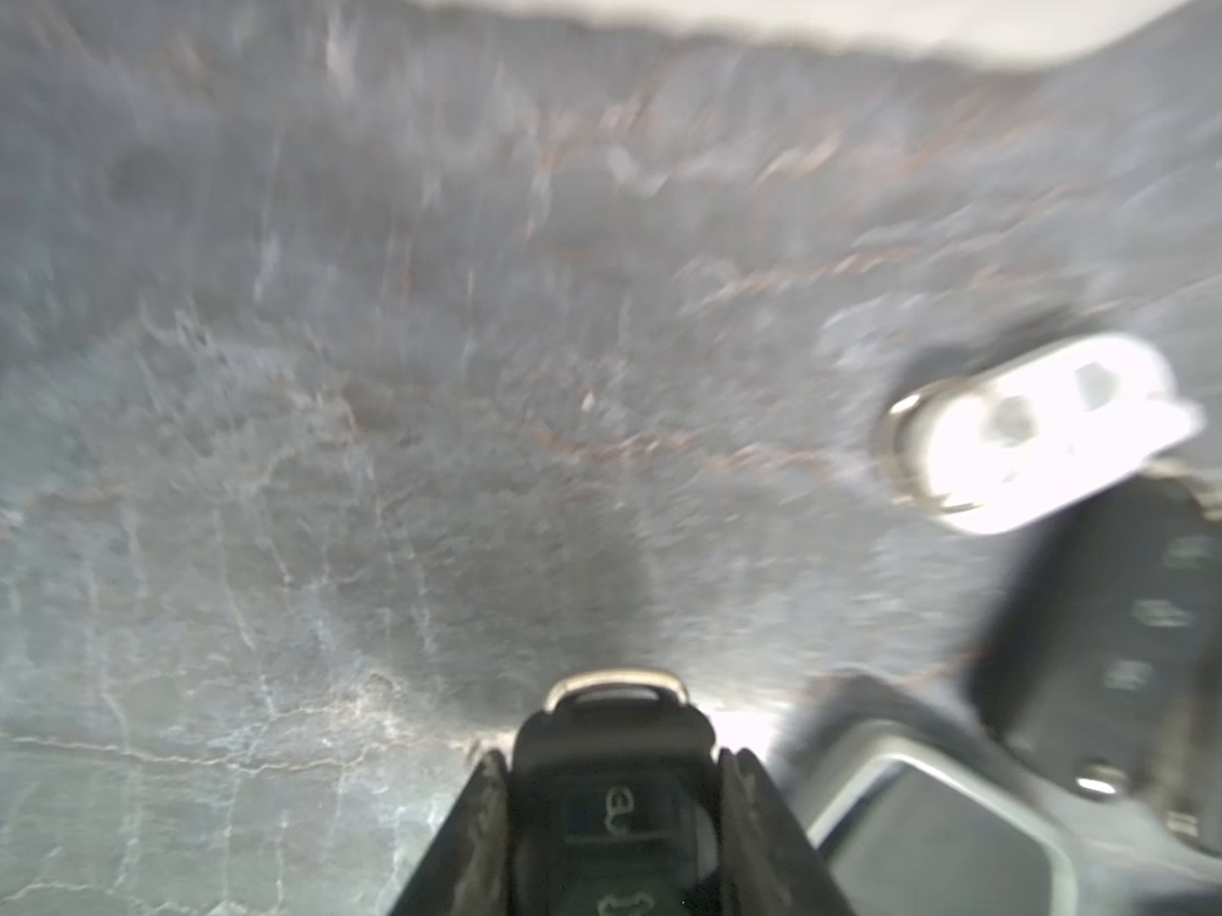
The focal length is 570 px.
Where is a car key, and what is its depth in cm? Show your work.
Location: (1108, 626)
Edges: (1031, 768), (1189, 472)
Size in the image = sqrt((1189 - 1031)**2 + (768 - 472)**2) = 336 px
Real size ~ 6.9 cm
Distance from the camera = focal length * real size / size in the image = 570 * 6.9 / 336 = 11.7 cm
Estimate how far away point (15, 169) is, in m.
0.11
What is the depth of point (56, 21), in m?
0.10
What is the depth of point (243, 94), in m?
0.11
